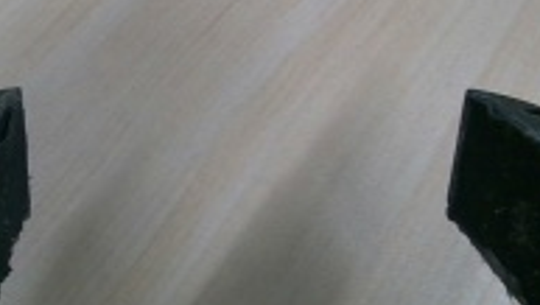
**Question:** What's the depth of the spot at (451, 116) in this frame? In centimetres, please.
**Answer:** Somewhere near 14.7 cm.

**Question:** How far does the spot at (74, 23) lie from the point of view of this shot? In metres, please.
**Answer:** Close to 0.134 m.

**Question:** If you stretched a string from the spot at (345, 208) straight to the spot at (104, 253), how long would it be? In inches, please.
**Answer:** It comes to 2.0 in.

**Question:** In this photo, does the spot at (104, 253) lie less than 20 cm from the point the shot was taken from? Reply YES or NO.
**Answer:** YES

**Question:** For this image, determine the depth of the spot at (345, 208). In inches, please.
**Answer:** 5.3 in from the camera.

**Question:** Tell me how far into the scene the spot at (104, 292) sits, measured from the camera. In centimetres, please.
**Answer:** Roughly 11.8 cm from the viewpoint.

